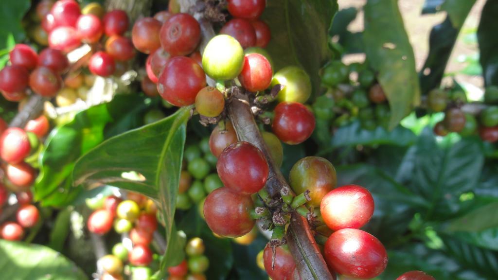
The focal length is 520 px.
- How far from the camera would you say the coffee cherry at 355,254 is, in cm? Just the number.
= 11.9
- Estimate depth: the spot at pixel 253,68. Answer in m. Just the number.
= 0.146
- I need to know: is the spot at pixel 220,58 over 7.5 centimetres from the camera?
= yes
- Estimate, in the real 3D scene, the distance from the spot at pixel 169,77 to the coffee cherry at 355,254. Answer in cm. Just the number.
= 6.7
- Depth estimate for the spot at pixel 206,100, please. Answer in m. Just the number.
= 0.138
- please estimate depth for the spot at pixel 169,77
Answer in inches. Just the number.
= 5.6
